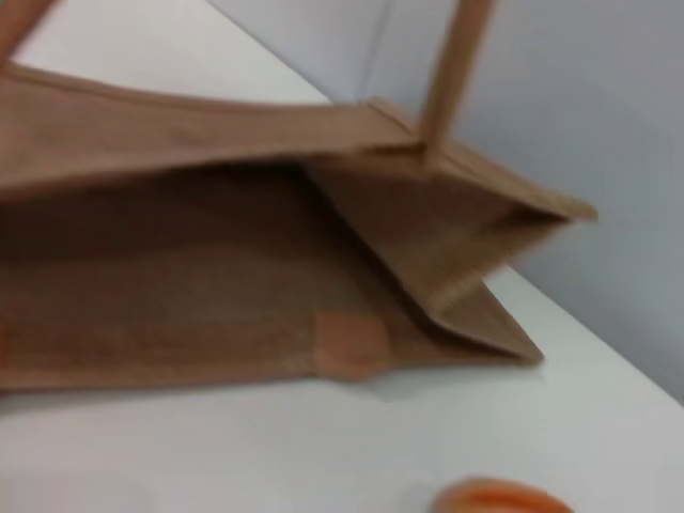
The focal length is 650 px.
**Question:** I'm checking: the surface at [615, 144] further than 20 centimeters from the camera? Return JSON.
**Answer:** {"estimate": true}

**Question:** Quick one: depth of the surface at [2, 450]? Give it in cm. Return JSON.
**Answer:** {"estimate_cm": 23.9}

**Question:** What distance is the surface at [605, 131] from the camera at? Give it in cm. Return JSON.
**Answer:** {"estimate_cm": 38.5}

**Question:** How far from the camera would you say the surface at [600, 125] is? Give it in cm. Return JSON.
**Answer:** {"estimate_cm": 38.6}

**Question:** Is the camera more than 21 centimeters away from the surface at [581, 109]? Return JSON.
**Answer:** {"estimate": true}

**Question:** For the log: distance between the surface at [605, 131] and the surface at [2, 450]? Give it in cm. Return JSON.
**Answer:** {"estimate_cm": 34.6}

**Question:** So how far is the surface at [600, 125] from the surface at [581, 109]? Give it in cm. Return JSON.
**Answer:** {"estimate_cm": 1.5}

